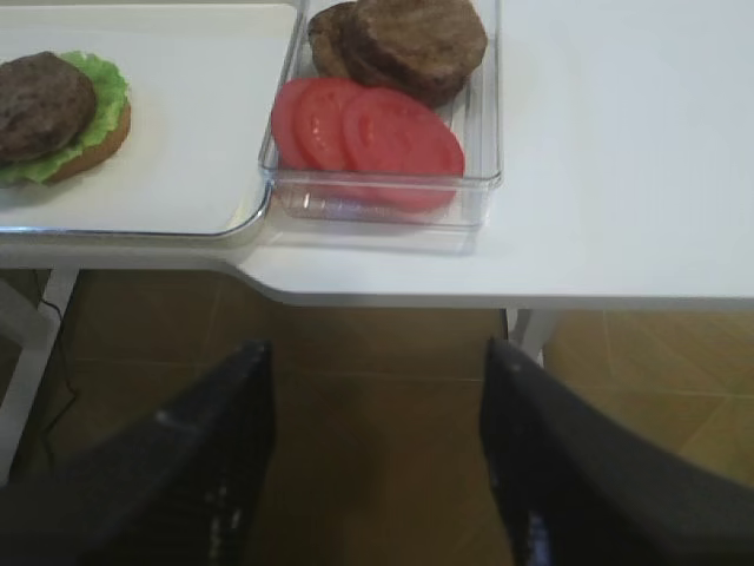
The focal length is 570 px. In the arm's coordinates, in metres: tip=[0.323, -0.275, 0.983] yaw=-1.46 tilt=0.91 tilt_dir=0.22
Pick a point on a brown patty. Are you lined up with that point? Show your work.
Brown patty: at (48, 100)
Going straight down, the gripper lands at: (422, 500)
Offset right in the picture ≈ -0.221 m
Offset up in the picture ≈ 0.228 m
Picture right, in the arm's axes = (cos(yaw), sin(yaw)) = (cos(-1.46), sin(-1.46)) = (0.111, -0.994)
Picture up, in the arm's axes = (-sin(yaw), cos(yaw)) = (0.994, 0.111)
Move = offset right × picture right + offset up × picture up = -0.221 × (0.111, -0.994) + 0.228 × (0.994, 0.111) = (0.202, 0.245) m
Goal = tip + move = (0.323, -0.275) + (0.202, 0.245) = (0.525, -0.030) m
Distance to move = √(0.202² + 0.245²) = 0.318 m
Lined up (within 0.02 m)? 0.318 ≥ 0.02, so no
